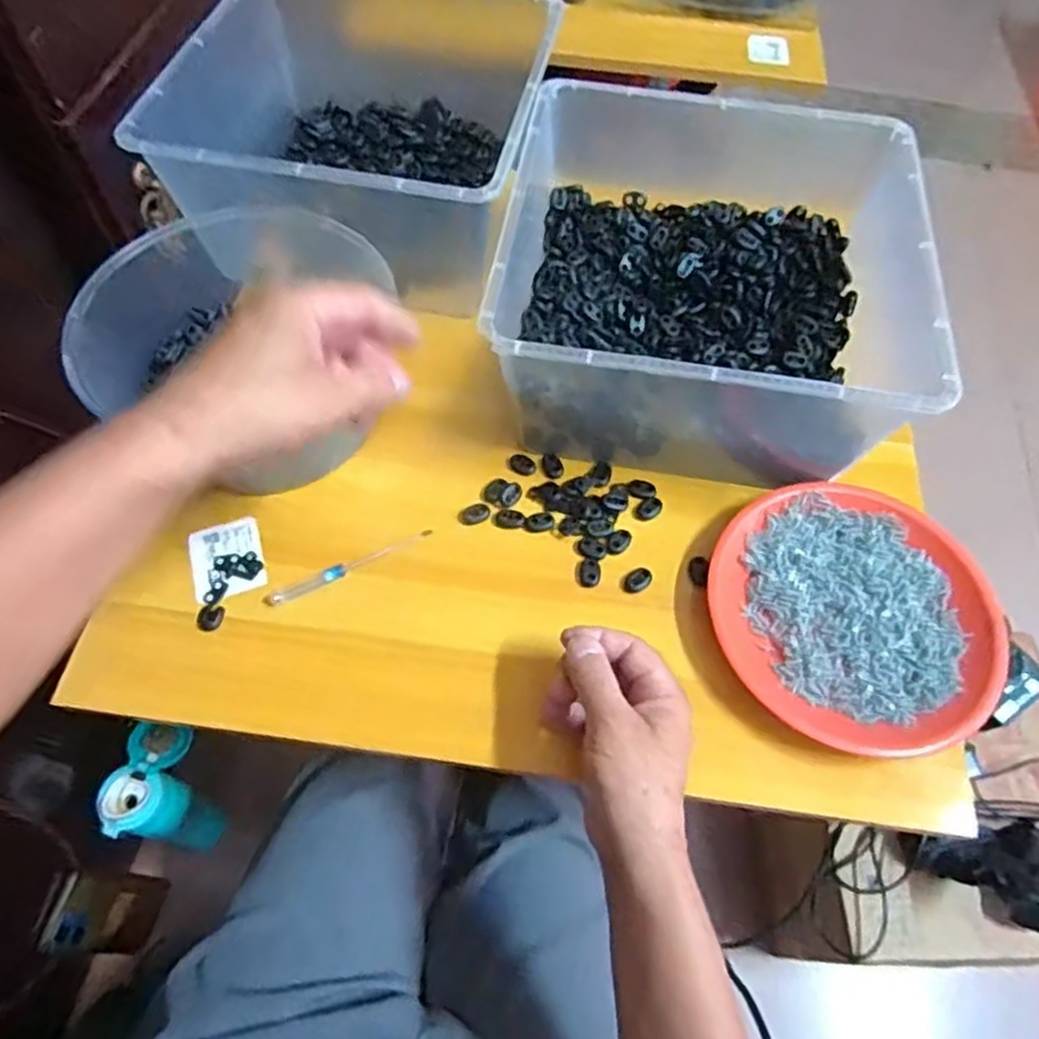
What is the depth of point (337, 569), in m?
0.508
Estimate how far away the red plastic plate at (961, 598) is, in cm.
49.2
